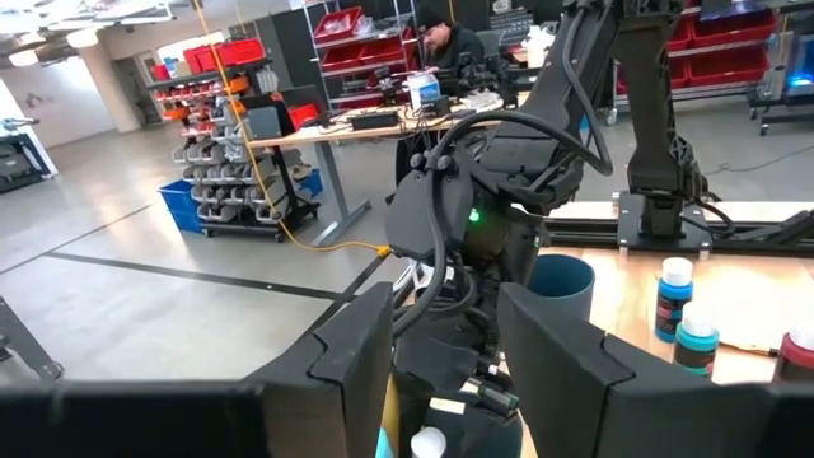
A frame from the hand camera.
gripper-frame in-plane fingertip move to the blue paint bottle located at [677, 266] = 278 mm right and 130 mm down
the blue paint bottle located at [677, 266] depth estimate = 443 mm
